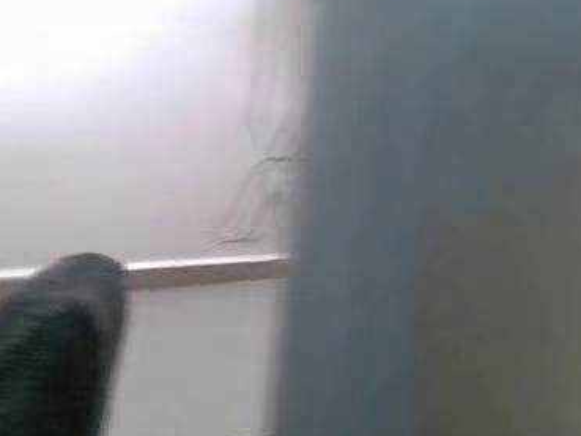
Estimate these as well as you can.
How far is the leg at (504, 233) from me, looking through this camera in m?
Answer:
0.038
Under 0.1 m from the camera, the surface at (62, 354)?
Answer:
Yes
What's the range from the camera to the surface at (545, 133) in m?
Answer:
0.036
Depth estimate for the surface at (510, 16), please. Answer in m.
Answer:
0.034
From the camera's point of view, how much farther is the surface at (54, 299) than the surface at (408, 140) in m?
Answer:
0.035
